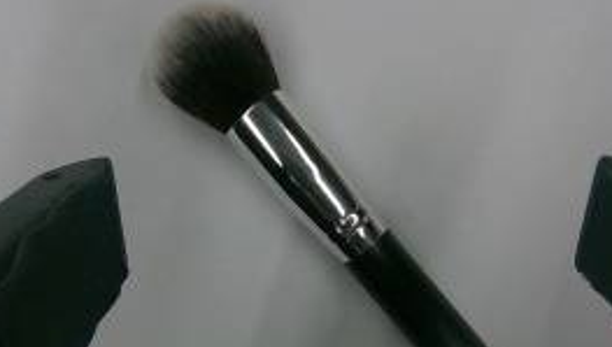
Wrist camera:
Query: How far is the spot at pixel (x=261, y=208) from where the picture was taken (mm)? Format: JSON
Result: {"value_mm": 159}
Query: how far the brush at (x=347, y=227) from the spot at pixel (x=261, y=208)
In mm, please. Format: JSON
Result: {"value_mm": 31}
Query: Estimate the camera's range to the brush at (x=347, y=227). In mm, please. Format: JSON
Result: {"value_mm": 142}
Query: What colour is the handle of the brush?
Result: The handle is black.
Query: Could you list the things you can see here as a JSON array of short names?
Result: ["makeup brush", "left gripper finger", "right gripper finger", "plain pale surface"]
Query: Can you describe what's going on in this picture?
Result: A makeup brush lies diagonally on a plain, pale surface, with its fluffy head toward the top left. Dark gripper fingers show at the left and right edges, one on either side of it.
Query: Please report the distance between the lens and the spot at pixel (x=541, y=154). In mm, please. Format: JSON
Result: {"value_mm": 155}
